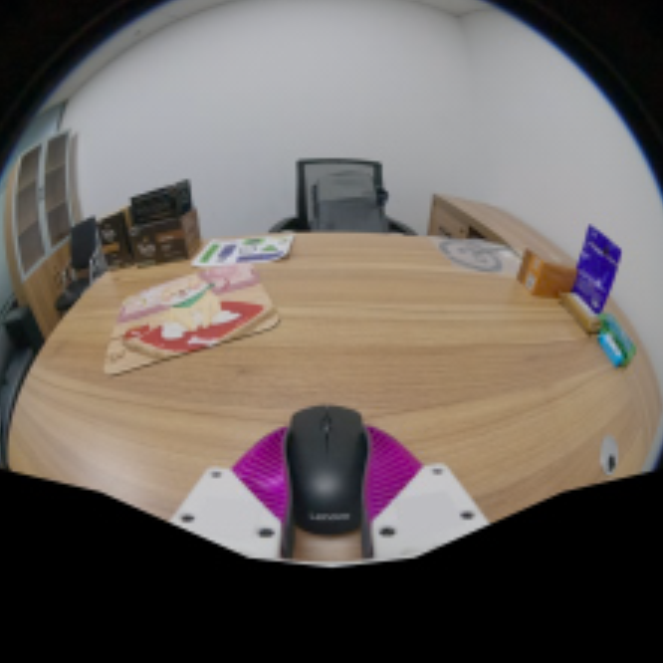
Relative to the camera, is the spot at pixel (395, 294) farther off than the spot at pixel (344, 153)? no
Depth reading at the spot at pixel (237, 228)? Give it in cm. Round it. 161 centimetres
Less than 260 centimetres from the camera: is that where the spot at pixel (303, 168) is? yes
Depth of the spot at pixel (222, 240) from the viewer? Give it in cm. Round it. 55 centimetres
How far away from the viewer does the spot at pixel (174, 482) sit? Give it in cm. Round it. 16 centimetres
